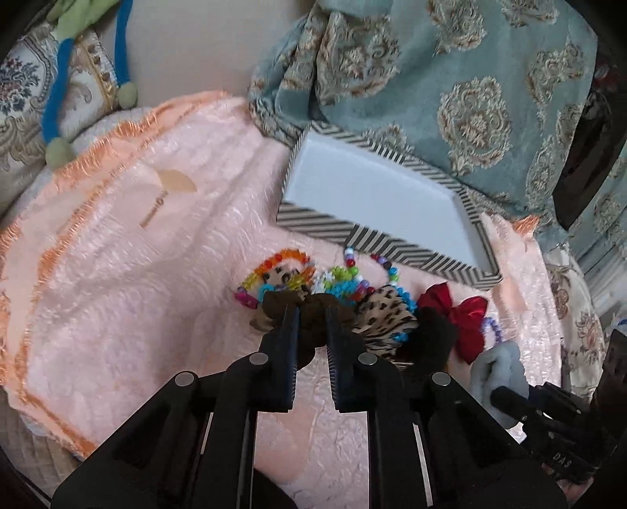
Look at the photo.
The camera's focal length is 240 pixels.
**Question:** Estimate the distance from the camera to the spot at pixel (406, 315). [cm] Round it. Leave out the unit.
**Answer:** 18

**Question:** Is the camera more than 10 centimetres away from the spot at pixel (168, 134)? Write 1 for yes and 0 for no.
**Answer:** 1

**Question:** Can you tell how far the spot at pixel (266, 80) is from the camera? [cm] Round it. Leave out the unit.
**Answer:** 35

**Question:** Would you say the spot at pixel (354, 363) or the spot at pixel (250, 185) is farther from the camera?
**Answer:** spot at pixel (250, 185)

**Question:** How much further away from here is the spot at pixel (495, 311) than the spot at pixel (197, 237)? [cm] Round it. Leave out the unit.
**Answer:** 8

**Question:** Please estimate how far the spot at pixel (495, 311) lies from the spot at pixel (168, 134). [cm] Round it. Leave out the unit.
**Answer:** 58

